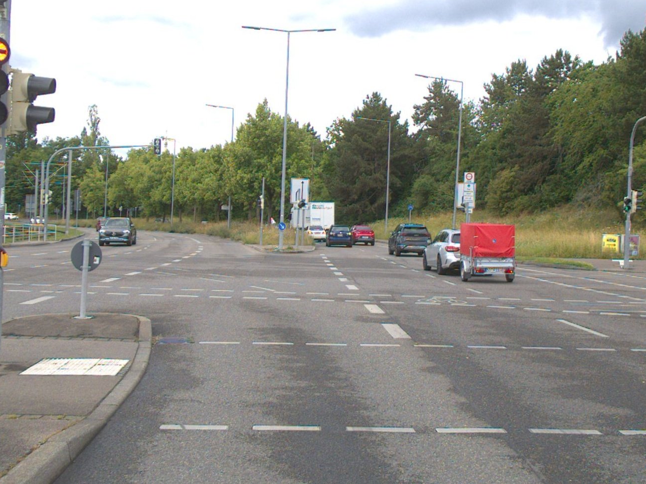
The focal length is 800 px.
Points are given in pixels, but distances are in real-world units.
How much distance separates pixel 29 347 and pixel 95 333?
114cm

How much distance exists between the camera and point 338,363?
878 centimetres

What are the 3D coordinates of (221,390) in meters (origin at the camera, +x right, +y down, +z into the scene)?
(-0.94, 1.30, 7.41)

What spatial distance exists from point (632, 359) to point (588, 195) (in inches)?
2271

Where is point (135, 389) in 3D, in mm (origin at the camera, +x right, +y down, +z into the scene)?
(-1687, 1257, 7229)

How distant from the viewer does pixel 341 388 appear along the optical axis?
751 cm

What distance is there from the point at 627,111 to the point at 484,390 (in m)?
52.3

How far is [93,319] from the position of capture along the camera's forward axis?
11.0 meters

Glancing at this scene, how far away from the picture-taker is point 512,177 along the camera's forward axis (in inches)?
2791

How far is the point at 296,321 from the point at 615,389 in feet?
18.7

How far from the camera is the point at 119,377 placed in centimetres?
760

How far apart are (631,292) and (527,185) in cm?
5246

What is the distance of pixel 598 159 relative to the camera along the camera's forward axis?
2388 inches

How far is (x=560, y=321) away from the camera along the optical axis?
12.9 metres

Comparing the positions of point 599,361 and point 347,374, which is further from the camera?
point 599,361

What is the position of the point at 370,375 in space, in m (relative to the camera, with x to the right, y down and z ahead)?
(0.48, 1.28, 8.15)

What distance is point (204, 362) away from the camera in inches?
343

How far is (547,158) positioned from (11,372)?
70059 millimetres

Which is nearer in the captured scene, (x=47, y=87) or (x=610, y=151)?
(x=47, y=87)

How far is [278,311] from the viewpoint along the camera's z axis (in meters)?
13.7

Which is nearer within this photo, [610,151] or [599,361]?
[599,361]

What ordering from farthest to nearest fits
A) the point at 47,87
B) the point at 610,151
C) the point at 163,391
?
the point at 610,151 > the point at 47,87 > the point at 163,391

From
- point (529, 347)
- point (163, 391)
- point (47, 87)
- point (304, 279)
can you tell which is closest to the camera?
point (163, 391)
